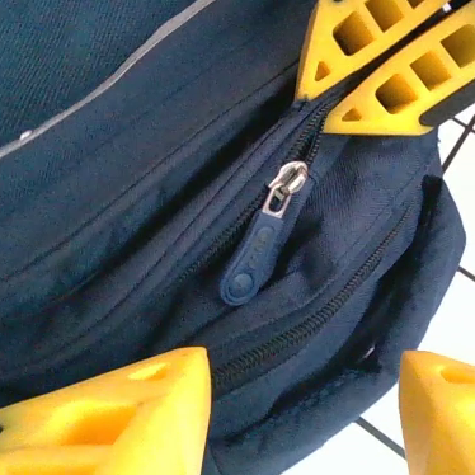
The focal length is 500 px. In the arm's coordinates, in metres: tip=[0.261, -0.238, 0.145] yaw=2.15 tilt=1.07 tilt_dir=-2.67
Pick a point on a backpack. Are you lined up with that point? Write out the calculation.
Backpack: at (118, 193)
Going straight down, the gripper lands at: (250, 440)
Error right in the picture ≈ -0.050 m
Error up in the picture ≈ 0.065 m
Picture right, in the arm's axes = (cos(yaw), sin(yaw)) = (cos(2.15), sin(2.15)) = (-0.547, 0.837)
Picture up, in the arm's axes = (-sin(yaw), cos(yaw)) = (-0.837, -0.547)
Move = error right × picture right + error up × picture up = -0.050 × (-0.547, 0.837) + 0.065 × (-0.837, -0.547) = (-0.027, -0.077) m
Goal = tip + move = (0.261, -0.238) + (-0.027, -0.077) = (0.234, -0.315) m
Length of the move = √((-0.027)² + (-0.077)²) = 0.082 m
Lined up (within 0.02 m)? 0.082 ≥ 0.02, so no
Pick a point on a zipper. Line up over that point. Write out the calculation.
Zipper: at (280, 348)
Going straight down, the gripper lands at: (250, 440)
Error right in the picture ≈ 0.005 m
Error up in the picture ≈ 0.024 m
Picture right, in the arm's axes = (cos(yaw), sin(yaw)) = (cos(2.15), sin(2.15)) = (-0.547, 0.837)
Picture up, in the arm's axes = (-sin(yaw), cos(yaw)) = (-0.837, -0.547)
Move = error right × picture right + error up × picture up = 0.005 × (-0.547, 0.837) + 0.024 × (-0.837, -0.547) = (-0.023, -0.009) m
Goal = tip + move = (0.261, -0.238) + (-0.023, -0.009) = (0.238, -0.247) m
Length of the move = √((-0.023)² + (-0.009)²) = 0.025 m
Already lined up (within 0.02 m)? 0.025 ≥ 0.02, so no
